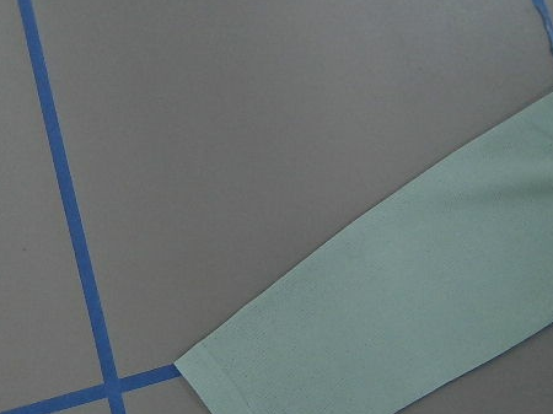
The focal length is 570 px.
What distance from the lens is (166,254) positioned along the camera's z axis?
41.6 centimetres

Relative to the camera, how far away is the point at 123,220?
1.371 feet

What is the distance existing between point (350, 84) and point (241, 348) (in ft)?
0.72

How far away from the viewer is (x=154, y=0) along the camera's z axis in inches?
17.66

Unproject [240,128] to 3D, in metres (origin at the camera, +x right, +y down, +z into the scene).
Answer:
(-0.028, -0.060, 0.437)

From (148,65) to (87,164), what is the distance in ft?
0.29

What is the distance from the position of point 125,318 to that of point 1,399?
0.10m

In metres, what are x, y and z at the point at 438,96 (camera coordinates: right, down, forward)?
(0.127, -0.087, 0.455)

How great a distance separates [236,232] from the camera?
42.3 centimetres

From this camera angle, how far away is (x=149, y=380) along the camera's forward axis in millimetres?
401

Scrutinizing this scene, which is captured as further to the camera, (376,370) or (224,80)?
(224,80)

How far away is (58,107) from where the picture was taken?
1.405 feet

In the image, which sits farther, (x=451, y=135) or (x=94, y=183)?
(x=451, y=135)

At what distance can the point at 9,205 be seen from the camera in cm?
41.3

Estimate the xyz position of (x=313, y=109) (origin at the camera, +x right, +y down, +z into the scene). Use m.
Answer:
(0.029, -0.075, 0.445)

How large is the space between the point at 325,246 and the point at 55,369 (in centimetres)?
21.1

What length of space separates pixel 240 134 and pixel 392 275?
6.16 inches

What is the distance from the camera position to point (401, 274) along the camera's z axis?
1.404 feet

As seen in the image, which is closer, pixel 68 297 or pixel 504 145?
pixel 68 297

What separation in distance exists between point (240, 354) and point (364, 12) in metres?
0.28

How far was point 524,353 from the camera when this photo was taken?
1.396 ft
